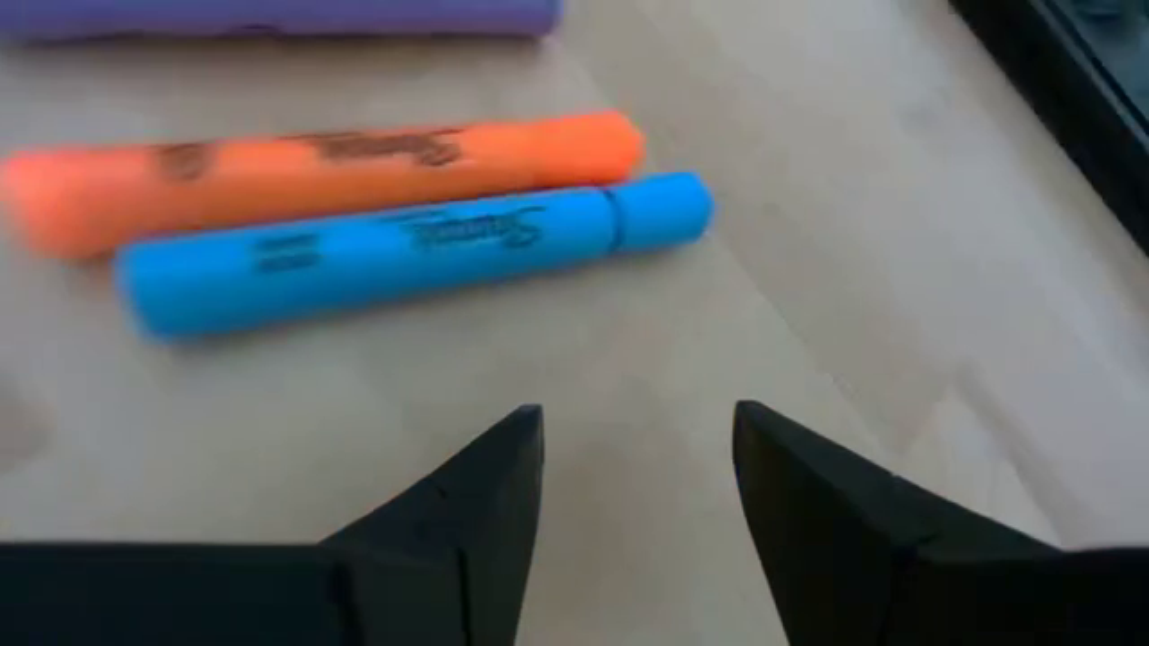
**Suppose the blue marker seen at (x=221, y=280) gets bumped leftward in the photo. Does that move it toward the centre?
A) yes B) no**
B

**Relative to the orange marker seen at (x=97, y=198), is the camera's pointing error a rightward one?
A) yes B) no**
A

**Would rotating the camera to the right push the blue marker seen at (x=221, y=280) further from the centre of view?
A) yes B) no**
A

